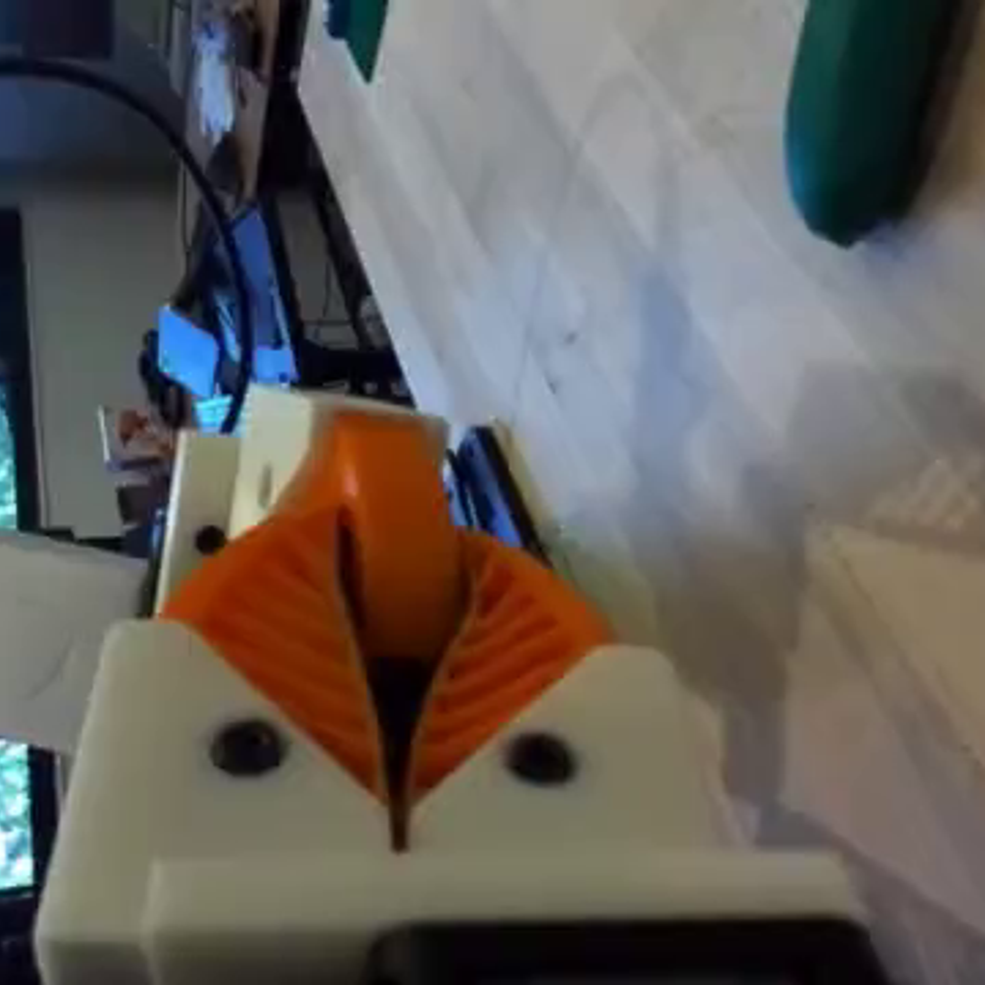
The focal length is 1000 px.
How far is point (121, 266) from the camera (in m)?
2.50
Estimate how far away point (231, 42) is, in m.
1.34
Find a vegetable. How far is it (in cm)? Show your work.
Location: (865, 113)
Edge pixels: (788, 101), (932, 130)
Span in the image = sqrt((932 - 788)**2 + (130 - 101)**2) = 147 px
Actual span ~ 3.7 cm
Depth = focal length * actual span / span in the image = 1000 * 3.7 / 147 = 25.2 cm
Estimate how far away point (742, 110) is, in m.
0.32
